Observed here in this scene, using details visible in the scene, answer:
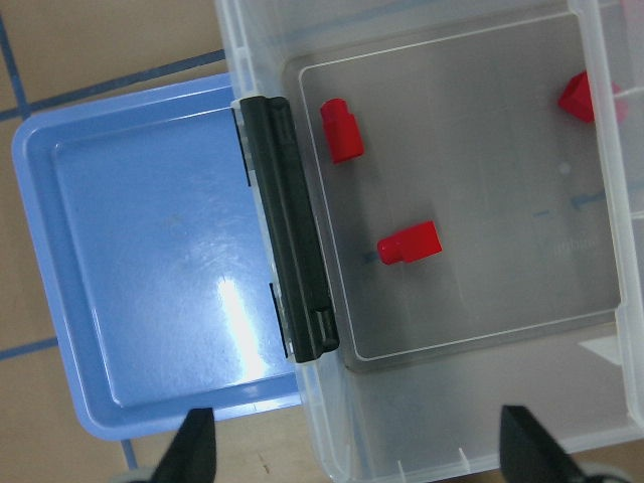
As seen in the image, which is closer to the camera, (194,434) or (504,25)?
(194,434)

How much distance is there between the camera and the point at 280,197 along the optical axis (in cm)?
30.9

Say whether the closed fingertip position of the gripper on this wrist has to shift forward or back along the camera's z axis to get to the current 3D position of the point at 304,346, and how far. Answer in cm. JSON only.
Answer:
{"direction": "forward", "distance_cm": 15.1}

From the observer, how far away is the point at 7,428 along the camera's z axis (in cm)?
49.0

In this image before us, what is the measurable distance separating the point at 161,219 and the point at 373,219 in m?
0.217

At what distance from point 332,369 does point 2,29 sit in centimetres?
47.2

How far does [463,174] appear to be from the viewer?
472 mm

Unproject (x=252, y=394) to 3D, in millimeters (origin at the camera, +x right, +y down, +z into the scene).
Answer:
(-76, 157, 475)

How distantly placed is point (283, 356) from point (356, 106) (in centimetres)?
26.9

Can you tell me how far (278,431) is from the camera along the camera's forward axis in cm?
49.2

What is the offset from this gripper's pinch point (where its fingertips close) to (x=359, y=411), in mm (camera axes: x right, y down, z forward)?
(19, 98, 269)

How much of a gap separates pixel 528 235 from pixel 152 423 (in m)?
0.424

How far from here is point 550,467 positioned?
0.371 ft

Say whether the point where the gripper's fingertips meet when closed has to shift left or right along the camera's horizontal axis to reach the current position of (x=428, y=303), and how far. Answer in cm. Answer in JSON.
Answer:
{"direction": "right", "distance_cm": 9.3}

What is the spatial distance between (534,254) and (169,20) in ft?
1.443

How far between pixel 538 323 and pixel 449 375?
0.107m

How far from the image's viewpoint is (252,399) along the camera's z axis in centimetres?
46.7

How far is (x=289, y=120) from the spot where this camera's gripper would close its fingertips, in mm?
213

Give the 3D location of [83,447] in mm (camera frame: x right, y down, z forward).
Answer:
(-258, 219, 491)

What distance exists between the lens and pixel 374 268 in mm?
476

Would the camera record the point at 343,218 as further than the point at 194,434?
Yes

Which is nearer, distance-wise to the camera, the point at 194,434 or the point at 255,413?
the point at 194,434

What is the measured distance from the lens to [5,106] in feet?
1.544

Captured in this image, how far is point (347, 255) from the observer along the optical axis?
475 millimetres

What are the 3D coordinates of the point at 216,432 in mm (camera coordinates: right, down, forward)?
(-116, 202, 492)
